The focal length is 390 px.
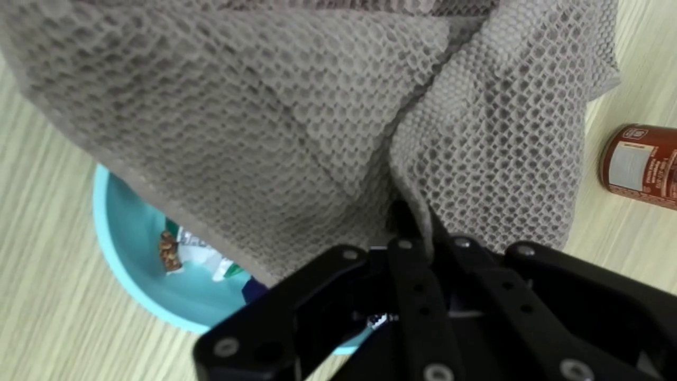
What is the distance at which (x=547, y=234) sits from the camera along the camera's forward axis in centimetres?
17.5

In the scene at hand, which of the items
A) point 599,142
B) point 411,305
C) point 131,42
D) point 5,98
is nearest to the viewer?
point 411,305

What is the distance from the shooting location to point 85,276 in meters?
0.167

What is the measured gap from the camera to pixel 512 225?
0.173m

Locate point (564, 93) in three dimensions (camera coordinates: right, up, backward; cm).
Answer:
(8.9, 3.7, -15.5)

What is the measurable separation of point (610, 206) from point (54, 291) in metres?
0.381

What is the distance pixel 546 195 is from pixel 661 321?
8.4cm

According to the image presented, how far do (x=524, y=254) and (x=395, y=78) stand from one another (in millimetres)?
76

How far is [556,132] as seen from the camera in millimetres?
159

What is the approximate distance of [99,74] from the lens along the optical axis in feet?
0.368

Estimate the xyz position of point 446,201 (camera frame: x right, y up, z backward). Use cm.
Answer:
(4.4, -0.6, -16.4)

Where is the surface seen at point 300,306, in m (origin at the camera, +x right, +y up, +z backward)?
(-0.010, -0.030, -0.096)

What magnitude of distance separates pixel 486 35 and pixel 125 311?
196 millimetres

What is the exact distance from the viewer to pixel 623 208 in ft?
1.090

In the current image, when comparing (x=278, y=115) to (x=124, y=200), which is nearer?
(x=278, y=115)

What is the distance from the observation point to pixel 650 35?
0.945 feet

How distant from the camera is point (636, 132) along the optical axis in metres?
0.294

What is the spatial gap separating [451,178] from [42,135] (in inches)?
6.36

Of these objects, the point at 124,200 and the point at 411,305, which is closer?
the point at 411,305

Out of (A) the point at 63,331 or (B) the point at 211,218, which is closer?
(B) the point at 211,218

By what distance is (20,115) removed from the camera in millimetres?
143

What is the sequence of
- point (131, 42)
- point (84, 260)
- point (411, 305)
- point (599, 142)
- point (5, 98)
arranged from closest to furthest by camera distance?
point (411, 305) < point (131, 42) < point (5, 98) < point (84, 260) < point (599, 142)

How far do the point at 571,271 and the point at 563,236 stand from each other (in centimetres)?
7.7
